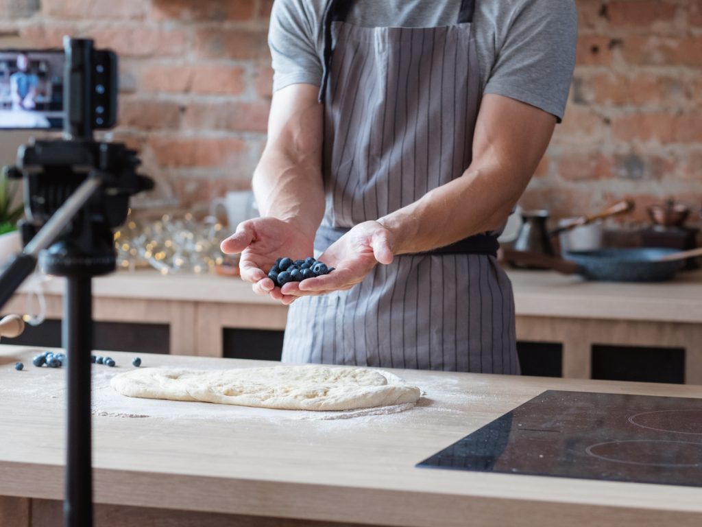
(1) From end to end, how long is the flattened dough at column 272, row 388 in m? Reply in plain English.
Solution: It measures roughly 0.45 m.
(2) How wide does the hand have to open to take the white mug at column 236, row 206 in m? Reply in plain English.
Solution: I'd put it at 0.11 m.
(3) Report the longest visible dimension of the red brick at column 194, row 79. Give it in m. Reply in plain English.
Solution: Somewhere around 0.24 m.
